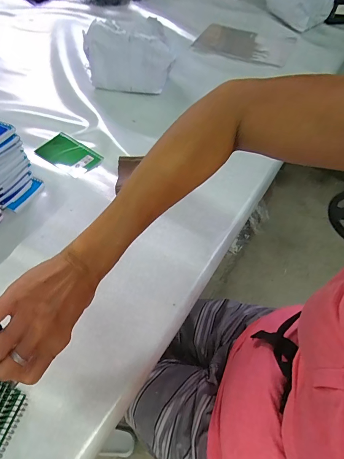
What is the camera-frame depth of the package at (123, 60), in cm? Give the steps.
Edge pixels: (85, 55), (174, 55)
Real size across the view ≈ 20.3 cm
Size in the image = 174 − 85 = 89 px
Focal length ≈ 310 px
Distance = focal length × real size / size in the image = 310 × 20.3 / 89 = 70.7 cm
